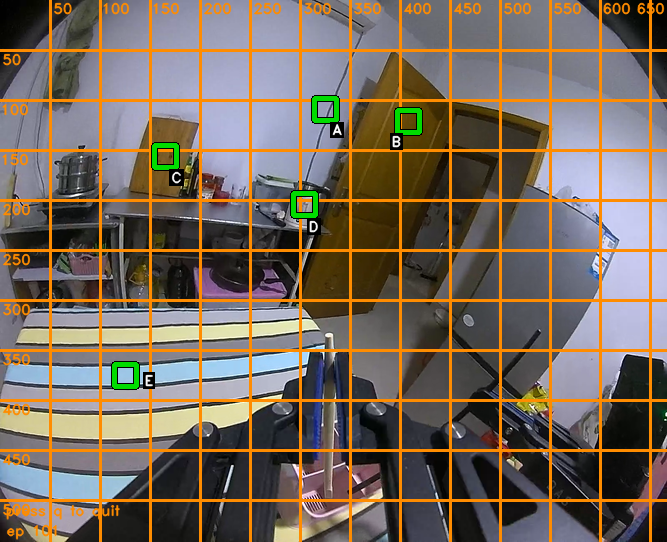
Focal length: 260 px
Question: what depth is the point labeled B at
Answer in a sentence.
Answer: It's about 1.37 metres away.

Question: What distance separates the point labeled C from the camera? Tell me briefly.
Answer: Around 1.04 metres.

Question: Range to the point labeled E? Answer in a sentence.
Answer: I'd say 0.32 metres.

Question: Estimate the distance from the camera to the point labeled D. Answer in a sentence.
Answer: I'd say 1.27 metres.

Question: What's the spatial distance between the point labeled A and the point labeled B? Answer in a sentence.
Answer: The distance is about 0.56 metres.

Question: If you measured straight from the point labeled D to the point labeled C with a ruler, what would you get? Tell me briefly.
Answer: Somewhere around 0.86 metres.

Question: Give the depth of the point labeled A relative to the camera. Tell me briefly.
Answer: Somewhere near 1.41 metres.

